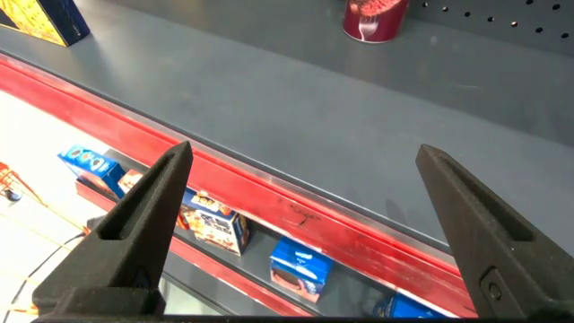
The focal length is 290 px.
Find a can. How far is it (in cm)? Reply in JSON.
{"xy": [373, 16], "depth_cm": 33.4}
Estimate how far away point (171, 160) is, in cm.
10.4
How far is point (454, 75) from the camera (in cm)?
33.0
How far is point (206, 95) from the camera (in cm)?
30.0
